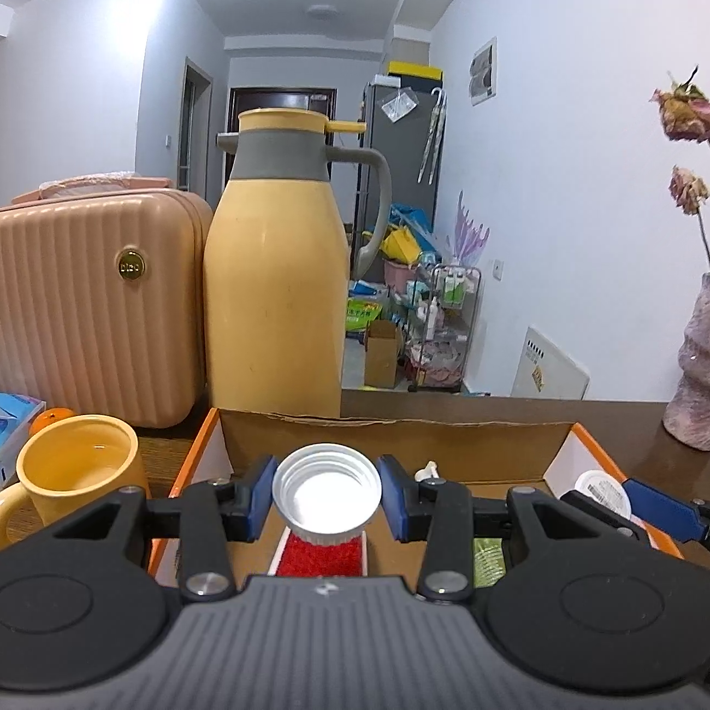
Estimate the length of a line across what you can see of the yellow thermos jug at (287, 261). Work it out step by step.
True size ≈ 14.8 cm
Edges: (205, 252), (365, 270)
Size in pixels = √((365 - 205)² + (270 - 252)²) = 161 px
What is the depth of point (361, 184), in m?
2.704
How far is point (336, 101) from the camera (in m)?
3.819
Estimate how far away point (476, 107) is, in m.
1.822
